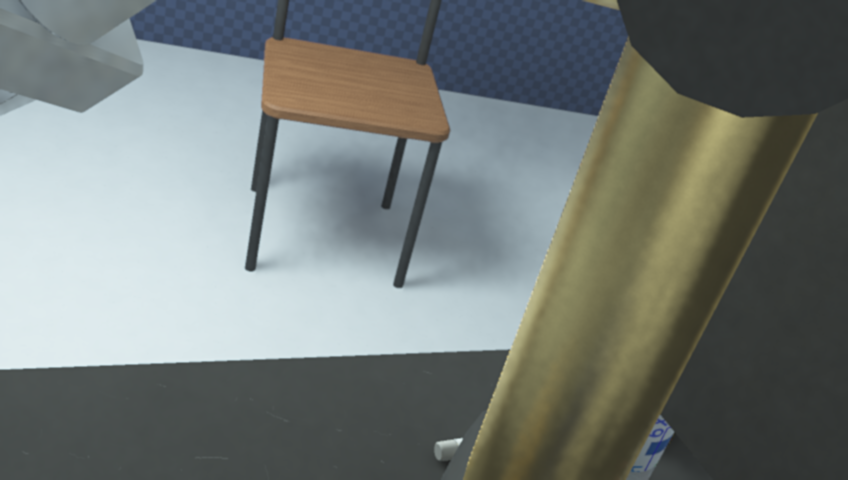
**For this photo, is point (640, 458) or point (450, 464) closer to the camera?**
point (450, 464)

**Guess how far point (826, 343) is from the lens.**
42.8 centimeters

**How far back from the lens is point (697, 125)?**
29.1 centimeters

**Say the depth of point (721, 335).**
48.8 centimeters

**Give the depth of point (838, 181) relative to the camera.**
41.8 centimeters

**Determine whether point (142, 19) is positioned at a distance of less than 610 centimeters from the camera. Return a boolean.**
true

